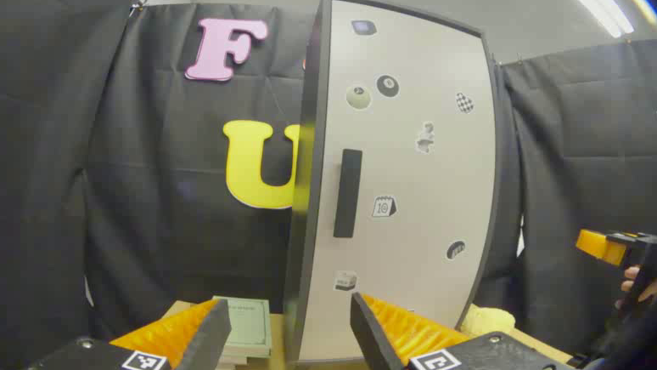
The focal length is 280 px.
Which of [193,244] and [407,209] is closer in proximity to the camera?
[407,209]

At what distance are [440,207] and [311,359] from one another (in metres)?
0.434

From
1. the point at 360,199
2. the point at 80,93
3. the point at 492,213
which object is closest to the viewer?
the point at 360,199

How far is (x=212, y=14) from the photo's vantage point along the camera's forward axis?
86.2 centimetres

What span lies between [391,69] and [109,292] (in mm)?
1172

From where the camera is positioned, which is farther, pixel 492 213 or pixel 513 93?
pixel 513 93

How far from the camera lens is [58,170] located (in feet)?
1.674

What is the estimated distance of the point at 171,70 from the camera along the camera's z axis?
0.804 meters

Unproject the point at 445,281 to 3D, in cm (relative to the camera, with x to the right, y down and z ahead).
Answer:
(24.0, 22.1, 48.0)

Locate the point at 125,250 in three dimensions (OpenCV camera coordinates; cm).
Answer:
(-69.3, 28.0, 72.6)

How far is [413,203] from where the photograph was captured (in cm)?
44.5

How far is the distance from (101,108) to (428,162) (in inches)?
40.80

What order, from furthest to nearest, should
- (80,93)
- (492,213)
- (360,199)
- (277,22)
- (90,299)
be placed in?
(277,22) > (90,299) > (80,93) > (492,213) > (360,199)

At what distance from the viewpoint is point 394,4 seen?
42.4 centimetres

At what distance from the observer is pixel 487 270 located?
94.8 centimetres

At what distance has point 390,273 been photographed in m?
0.450

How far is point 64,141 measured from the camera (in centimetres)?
52.6

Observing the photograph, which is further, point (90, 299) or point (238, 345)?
point (90, 299)

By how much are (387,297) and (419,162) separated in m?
0.280

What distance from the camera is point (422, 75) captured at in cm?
43.9

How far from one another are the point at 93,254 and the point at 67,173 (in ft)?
1.147

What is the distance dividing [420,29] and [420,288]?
57.1 cm

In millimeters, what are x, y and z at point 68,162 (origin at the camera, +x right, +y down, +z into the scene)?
(-805, -63, 551)
